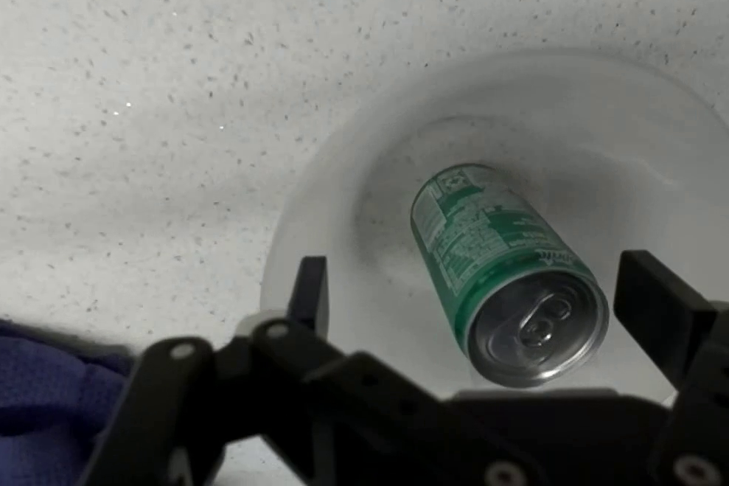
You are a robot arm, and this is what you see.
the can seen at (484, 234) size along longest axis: 0.107 m
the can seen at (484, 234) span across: 0.053 m
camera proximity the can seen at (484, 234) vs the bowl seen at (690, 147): the can
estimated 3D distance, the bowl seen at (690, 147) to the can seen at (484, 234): 0.160 m
